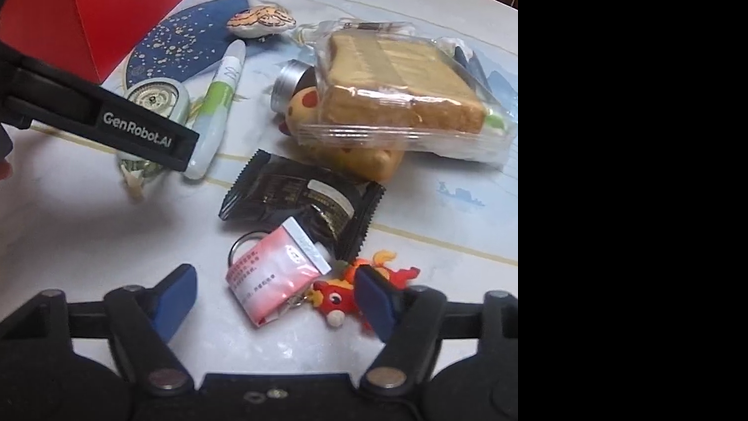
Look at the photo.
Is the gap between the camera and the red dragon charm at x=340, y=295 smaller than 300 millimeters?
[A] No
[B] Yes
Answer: B
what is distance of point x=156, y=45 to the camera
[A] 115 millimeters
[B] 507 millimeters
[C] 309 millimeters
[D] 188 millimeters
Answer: C
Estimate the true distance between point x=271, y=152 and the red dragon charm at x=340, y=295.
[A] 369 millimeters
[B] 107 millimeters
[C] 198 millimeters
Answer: B
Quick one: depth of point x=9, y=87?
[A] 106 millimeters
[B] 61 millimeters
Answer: A
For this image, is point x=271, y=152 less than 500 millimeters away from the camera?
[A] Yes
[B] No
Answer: A
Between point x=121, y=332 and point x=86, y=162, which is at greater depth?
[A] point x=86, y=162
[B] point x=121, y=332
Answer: A
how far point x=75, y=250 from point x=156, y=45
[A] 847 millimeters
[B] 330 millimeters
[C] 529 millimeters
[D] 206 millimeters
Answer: D
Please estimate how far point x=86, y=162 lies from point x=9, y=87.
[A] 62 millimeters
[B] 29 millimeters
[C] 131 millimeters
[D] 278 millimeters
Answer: C
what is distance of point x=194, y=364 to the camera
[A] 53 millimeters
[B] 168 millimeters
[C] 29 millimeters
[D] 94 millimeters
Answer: B
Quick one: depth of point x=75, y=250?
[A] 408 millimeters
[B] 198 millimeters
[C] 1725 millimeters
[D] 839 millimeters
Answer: B
